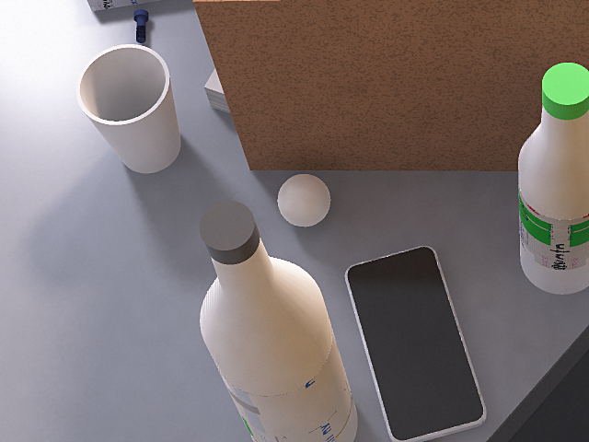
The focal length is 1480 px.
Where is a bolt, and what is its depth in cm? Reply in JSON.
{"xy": [141, 24], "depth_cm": 122.2}
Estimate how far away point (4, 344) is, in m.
1.111
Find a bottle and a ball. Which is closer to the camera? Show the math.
Bottle: at (271, 337), depth ≈ 85.0 cm
Ball: at (304, 200), depth ≈ 108.9 cm
Depths: 85.0 < 108.9
Closer: bottle
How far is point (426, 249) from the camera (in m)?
1.088
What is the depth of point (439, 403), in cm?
103.0
